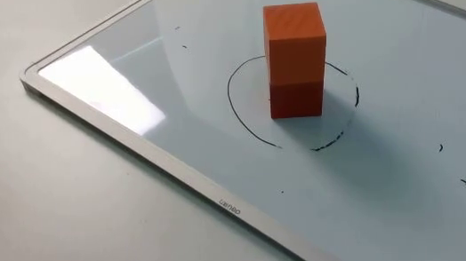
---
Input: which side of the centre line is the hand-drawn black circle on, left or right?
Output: Right
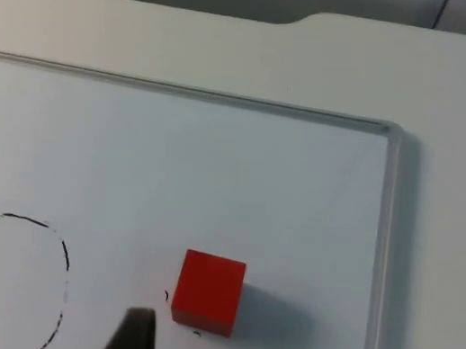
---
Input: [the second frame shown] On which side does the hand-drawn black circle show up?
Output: Left
